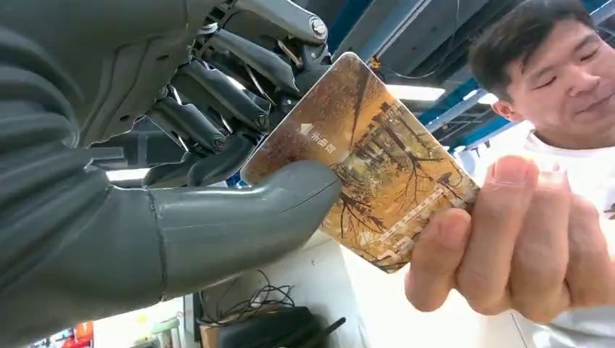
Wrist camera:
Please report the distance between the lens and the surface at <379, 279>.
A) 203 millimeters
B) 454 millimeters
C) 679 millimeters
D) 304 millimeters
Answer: D
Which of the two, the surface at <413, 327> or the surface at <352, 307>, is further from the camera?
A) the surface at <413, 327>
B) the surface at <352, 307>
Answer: B
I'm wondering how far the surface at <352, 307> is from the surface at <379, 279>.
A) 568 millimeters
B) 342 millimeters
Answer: B
